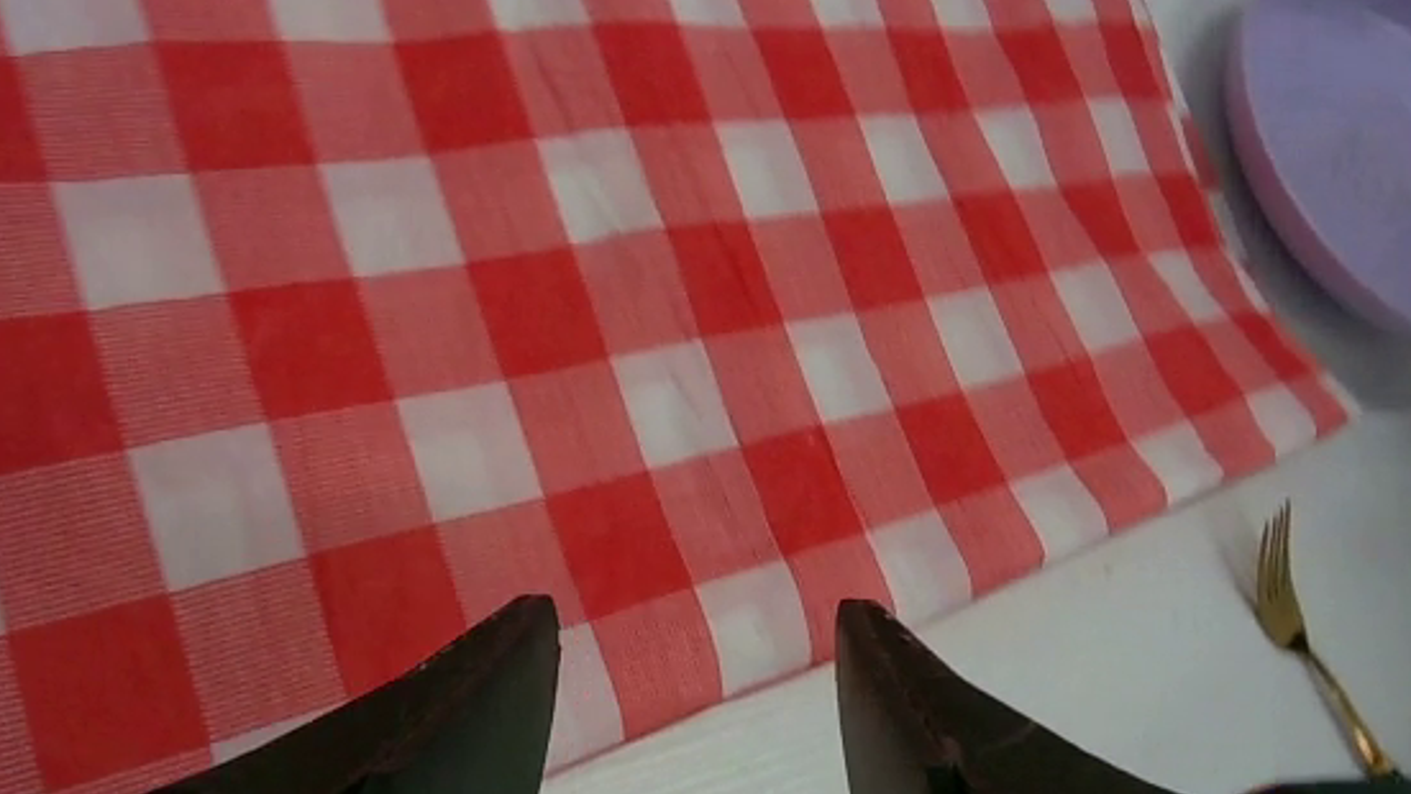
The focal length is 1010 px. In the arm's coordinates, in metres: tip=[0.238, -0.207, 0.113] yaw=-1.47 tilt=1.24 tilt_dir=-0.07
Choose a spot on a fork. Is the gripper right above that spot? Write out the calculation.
Fork: at (1281, 613)
Spot straight below the gripper: (545, 698)
Error right in the picture ≈ 0.275 m
Error up in the picture ≈ 0.044 m
Picture right, in the arm's axes = (cos(yaw), sin(yaw)) = (cos(-1.47), sin(-1.47)) = (0.101, -0.995)
Picture up, in the arm's axes = (-sin(yaw), cos(yaw)) = (0.995, 0.101)
Move = error right · picture right + error up · picture up = 0.275 · (0.101, -0.995) + 0.044 · (0.995, 0.101) = (0.072, -0.269) m
Target = tip + move = (0.238, -0.207) + (0.072, -0.269) = (0.310, -0.476) m
Length of the move = √(0.072² + (-0.269)²) = 0.278 m
Lined up (within 0.02 m)? 0.278 ≥ 0.02, so no
